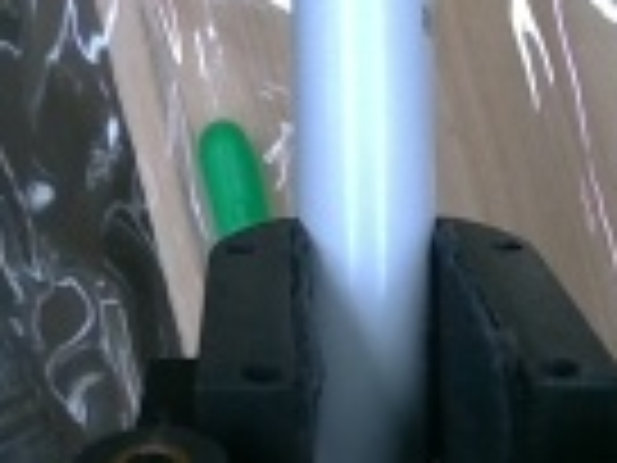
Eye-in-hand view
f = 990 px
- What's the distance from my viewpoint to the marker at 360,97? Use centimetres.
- Approx. 11.7cm.
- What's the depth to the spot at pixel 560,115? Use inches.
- Approx. 9.8in.
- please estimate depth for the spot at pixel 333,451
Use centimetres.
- Approx. 10.8cm.
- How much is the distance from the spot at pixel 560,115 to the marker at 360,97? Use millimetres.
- Approx. 143mm.
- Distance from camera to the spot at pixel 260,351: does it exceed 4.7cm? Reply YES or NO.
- YES.
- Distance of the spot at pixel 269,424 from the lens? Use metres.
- Approx. 0.079m.
